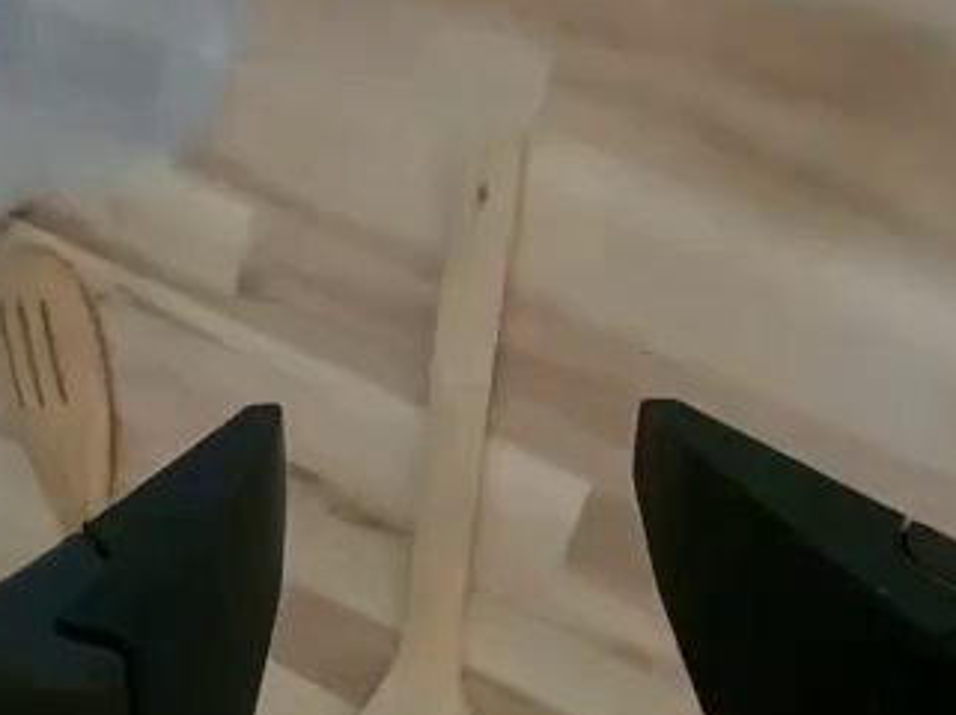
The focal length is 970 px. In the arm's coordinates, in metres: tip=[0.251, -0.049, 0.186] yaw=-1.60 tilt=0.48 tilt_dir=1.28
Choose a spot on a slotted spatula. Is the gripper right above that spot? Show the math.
Slotted spatula: pixel (463, 379)
Where the gripper would land: (726, 193)
Error right in the image: about -0.077 m
Error up in the image: about -0.066 m
Image right, in the arm's axes = (cos(yaw), sin(yaw)) = (cos(-1.60), sin(-1.60)) = (-0.029, -1.000)
Image up, in the arm's axes = (-sin(yaw), cos(yaw)) = (1.000, -0.029)
Move = error right * image right + error up * image up = -0.077 * (-0.029, -1.000) + (-0.066) * (1.000, -0.029) = (-0.064, 0.079) m
Target = tip + move = (0.251, -0.049) + (-0.064, 0.079) = (0.187, 0.030) m
Length of the move = sqrt((-0.064)^2 + 0.079^2) = 0.102 m
Lined up (within 0.02 m)? 0.102 >= 0.02, so no
